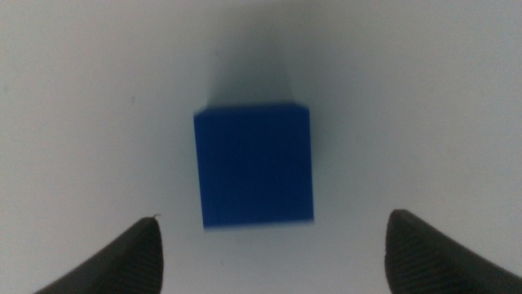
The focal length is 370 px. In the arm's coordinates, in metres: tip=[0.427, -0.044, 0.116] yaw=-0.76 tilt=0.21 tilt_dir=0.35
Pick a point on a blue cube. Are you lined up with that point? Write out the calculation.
Blue cube: pixel (254, 166)
Spot straight below the gripper: (260, 197)
Error right in the picture ~ -0.002 m
Error up in the picture ~ 0.014 m
Picture right, in the arm's axes = (cos(yaw), sin(yaw)) = (cos(-0.76), sin(-0.76)) = (0.725, -0.689)
Picture up, in the arm's axes = (-sin(yaw), cos(yaw)) = (0.689, 0.725)
Move = error right * picture right + error up * picture up = -0.002 * (0.725, -0.689) + 0.014 * (0.689, 0.725) = (0.008, 0.012) m
Goal = tip + move = (0.427, -0.044) + (0.008, 0.012) = (0.435, -0.032) m
Length of the move = sqrt(0.008**2 + 0.012**2) = 0.014 m
Lined up (within 0.02 m)? 0.014 < 0.02, so yes
